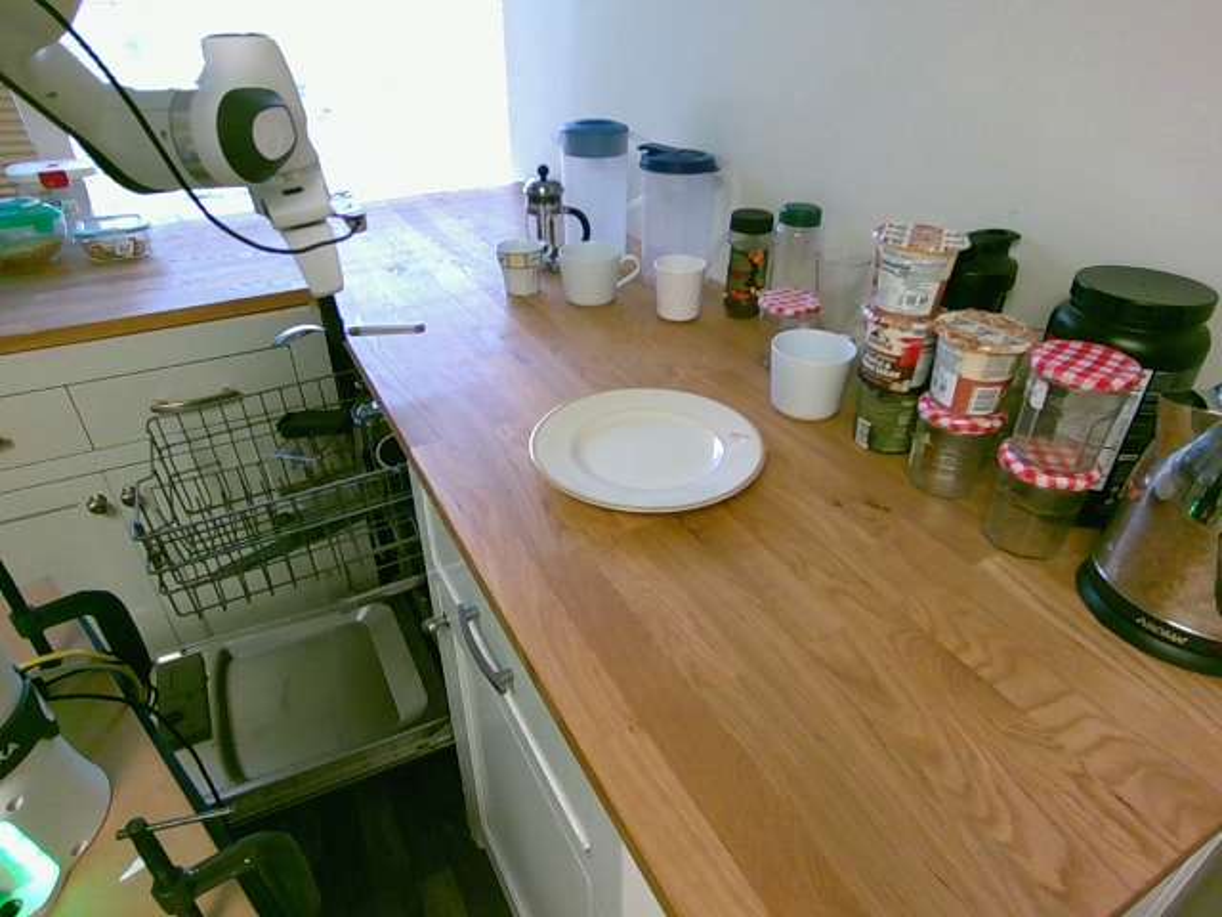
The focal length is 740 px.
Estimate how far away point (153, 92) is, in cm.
70.7
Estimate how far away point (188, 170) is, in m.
0.718
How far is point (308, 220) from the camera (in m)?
0.799
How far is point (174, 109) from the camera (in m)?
0.692
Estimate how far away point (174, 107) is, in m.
0.693
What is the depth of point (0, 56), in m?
0.567
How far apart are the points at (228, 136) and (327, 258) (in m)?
0.155
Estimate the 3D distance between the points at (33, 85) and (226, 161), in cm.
14.8
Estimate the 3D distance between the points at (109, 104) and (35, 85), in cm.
8.1
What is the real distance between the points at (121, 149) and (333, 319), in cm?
28.5
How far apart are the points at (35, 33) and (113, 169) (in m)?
0.213
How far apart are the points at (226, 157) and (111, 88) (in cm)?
12.6
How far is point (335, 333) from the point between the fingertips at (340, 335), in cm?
1.6
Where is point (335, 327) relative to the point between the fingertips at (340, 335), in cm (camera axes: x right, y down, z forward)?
0.0, -0.6, -2.1
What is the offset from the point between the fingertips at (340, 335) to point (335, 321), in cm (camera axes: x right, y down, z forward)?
0.2, -1.3, -2.7
